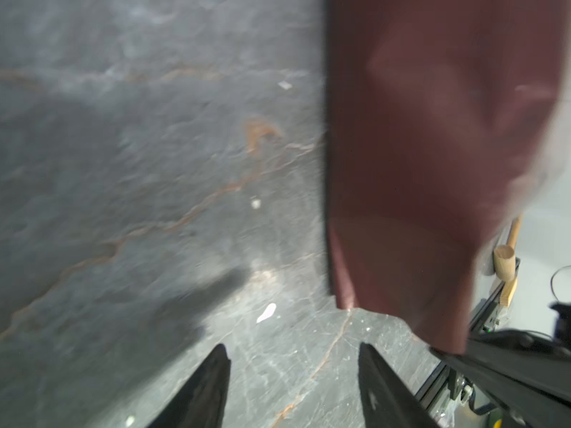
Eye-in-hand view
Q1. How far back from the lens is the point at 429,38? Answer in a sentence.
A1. The point at 429,38 has a depth from the camera of 0.080 meters.

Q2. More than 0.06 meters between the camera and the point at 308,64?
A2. Yes.

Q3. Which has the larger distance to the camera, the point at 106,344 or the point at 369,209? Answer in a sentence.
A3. Of the point at 106,344 and the point at 369,209, the more remote from the camera is the point at 369,209.

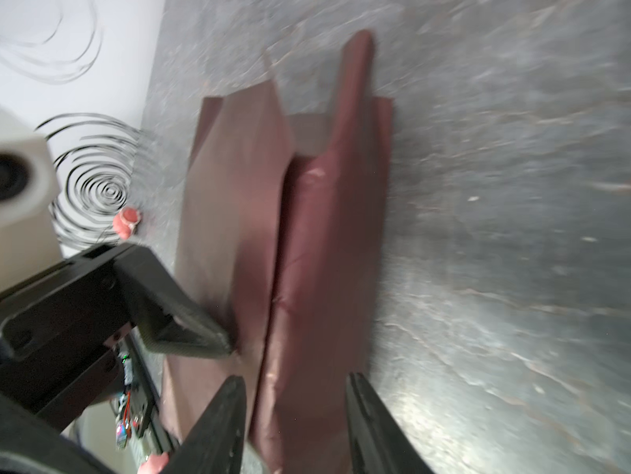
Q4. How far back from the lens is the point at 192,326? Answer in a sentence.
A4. The point at 192,326 has a depth from the camera of 0.133 meters.

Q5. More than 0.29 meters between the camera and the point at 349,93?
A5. No.

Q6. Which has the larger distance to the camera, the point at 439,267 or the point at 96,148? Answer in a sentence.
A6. Of the point at 439,267 and the point at 96,148, the more remote from the camera is the point at 96,148.

